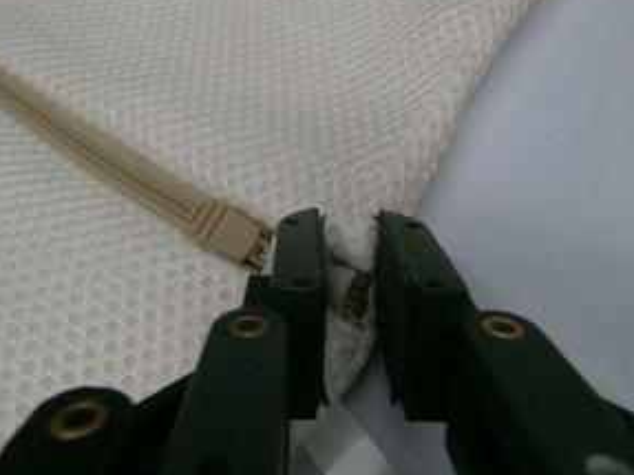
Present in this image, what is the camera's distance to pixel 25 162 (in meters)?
0.137

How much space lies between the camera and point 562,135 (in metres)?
0.128

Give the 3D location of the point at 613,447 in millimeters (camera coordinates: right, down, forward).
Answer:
(29, 21, 47)

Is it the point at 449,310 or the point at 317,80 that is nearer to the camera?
the point at 449,310

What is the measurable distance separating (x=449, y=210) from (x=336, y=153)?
0.030 m

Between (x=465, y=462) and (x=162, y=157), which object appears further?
(x=162, y=157)

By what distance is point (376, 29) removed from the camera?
14.5 cm

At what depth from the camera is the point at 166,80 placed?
0.145m

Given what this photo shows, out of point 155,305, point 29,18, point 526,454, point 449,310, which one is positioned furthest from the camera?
point 29,18

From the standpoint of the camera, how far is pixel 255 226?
10.6cm

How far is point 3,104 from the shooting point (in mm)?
153

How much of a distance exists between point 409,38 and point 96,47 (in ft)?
0.345

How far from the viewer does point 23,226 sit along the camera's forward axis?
0.123 m

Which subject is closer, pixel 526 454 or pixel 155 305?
pixel 526 454

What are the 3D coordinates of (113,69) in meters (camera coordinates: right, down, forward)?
(-0.065, -0.054, 0.152)

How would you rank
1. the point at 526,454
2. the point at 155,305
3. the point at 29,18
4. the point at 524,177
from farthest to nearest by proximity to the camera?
the point at 29,18 > the point at 524,177 > the point at 155,305 > the point at 526,454

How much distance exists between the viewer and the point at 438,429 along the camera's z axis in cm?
10.4

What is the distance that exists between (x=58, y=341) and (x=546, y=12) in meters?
0.163

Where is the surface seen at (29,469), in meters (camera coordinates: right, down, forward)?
(-0.030, 0.024, 0.050)

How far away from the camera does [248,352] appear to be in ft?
0.210

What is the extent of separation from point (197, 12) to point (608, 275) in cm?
15.1

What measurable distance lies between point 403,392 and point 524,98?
0.314 ft

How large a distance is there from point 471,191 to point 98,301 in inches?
3.67
